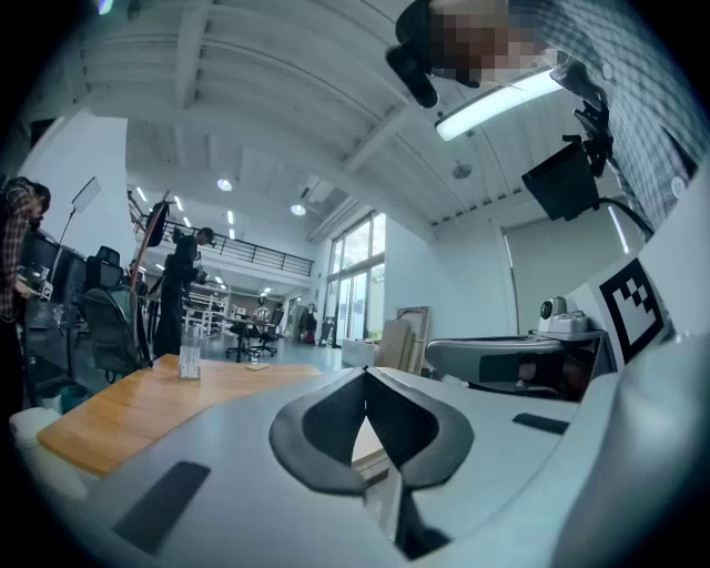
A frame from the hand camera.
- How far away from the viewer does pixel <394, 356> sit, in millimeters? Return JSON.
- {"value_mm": 2713}
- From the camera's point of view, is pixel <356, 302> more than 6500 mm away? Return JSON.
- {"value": false}
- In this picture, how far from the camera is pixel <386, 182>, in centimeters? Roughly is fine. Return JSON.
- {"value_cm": 205}
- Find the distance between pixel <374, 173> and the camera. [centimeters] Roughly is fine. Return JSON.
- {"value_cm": 192}
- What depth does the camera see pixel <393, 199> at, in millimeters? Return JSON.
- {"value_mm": 2201}
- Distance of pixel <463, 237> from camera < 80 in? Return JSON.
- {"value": false}
